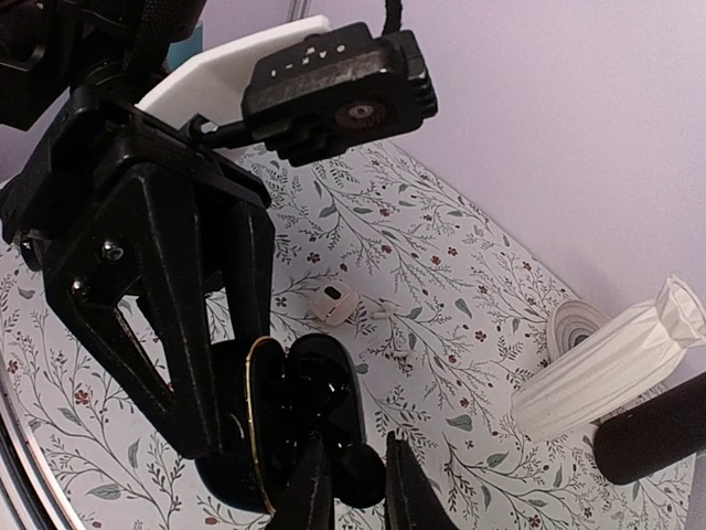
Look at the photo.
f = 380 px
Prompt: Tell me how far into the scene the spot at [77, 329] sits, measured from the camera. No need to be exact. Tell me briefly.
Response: Looks like 96 mm.

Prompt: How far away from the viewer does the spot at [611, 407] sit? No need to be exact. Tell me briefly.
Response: Looks like 292 mm.

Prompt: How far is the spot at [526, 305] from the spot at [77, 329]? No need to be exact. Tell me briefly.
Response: Around 551 mm, point to point.

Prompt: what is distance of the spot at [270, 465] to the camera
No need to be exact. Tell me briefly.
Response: 88 mm or so.

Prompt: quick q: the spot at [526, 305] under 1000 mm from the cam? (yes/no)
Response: yes

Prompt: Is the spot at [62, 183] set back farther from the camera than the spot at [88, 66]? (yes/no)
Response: no

